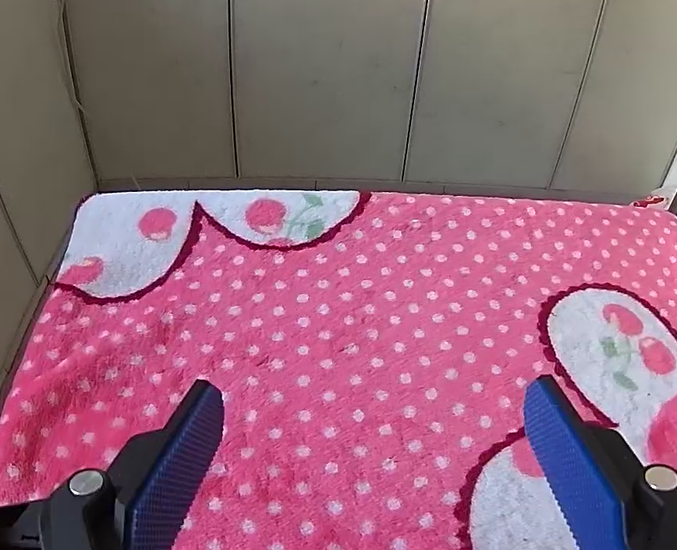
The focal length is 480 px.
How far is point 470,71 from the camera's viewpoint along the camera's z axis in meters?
0.94

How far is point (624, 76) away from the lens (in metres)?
0.92

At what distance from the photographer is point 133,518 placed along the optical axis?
0.07 m

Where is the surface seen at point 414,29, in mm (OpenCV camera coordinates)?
(146, -495, 875)

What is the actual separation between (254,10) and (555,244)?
2.553 ft

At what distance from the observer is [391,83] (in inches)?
37.80

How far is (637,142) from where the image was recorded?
104.9cm

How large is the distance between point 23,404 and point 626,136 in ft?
4.24

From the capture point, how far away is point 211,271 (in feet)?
1.02

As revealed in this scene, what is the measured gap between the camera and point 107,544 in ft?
0.21

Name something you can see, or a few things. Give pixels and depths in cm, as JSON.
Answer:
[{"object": "pink towel", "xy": [350, 354], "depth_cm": 27.3}]

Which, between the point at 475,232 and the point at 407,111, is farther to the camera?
the point at 407,111

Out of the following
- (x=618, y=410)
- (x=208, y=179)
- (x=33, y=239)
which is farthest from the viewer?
(x=208, y=179)

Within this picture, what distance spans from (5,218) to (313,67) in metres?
0.68

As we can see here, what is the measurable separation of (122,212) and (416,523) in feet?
0.95

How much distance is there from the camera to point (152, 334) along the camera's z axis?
0.27 m

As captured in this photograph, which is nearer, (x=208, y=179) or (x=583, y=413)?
(x=583, y=413)

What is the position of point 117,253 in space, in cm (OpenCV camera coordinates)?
(-15.4, -1.4, 31.1)
